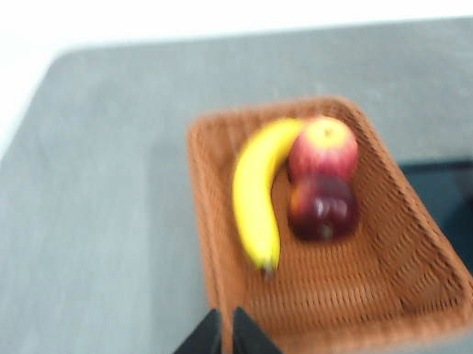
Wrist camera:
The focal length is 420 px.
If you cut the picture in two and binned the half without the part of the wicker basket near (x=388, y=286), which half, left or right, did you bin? Left.
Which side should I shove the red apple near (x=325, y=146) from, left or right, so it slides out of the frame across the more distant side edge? Right.
